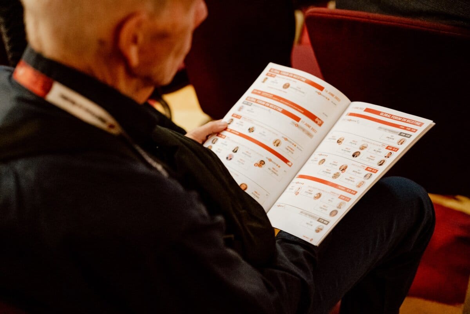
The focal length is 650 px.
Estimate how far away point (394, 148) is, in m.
0.953
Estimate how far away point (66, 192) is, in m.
0.677
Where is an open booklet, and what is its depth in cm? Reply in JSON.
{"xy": [308, 148], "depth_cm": 104.7}
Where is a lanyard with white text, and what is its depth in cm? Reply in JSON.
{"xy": [75, 105], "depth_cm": 70.2}
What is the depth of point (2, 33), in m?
1.204
